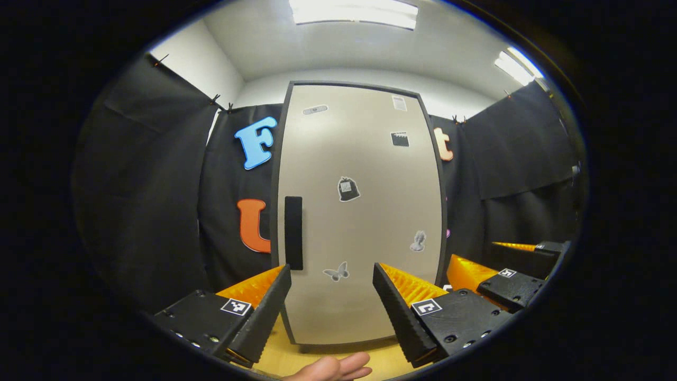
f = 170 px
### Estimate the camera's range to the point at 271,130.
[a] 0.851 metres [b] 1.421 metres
a

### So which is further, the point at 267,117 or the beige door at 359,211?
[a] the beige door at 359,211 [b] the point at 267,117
b

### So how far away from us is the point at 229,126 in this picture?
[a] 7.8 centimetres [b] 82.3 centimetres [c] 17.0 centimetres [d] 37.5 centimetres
b

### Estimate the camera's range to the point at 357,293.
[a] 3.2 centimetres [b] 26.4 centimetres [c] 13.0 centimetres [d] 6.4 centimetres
b

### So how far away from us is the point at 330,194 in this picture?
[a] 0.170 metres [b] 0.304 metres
b

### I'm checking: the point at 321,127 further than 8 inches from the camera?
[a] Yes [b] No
a

